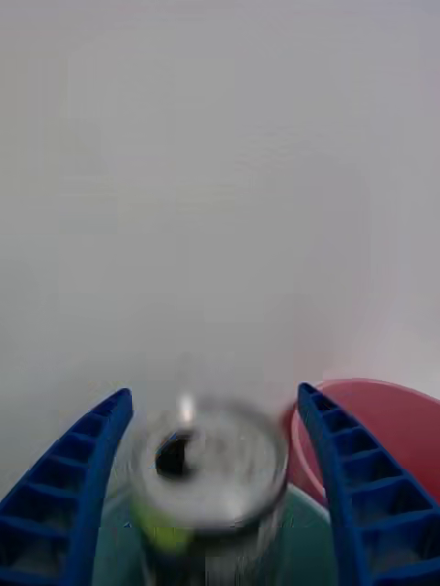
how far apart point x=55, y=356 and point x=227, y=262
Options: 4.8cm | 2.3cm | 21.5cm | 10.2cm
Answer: 10.2cm
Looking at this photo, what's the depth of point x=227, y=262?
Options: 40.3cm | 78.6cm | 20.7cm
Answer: 20.7cm
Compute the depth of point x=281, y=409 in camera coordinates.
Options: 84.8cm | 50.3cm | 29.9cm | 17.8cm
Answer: 29.9cm
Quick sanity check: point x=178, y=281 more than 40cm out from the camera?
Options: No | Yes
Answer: No
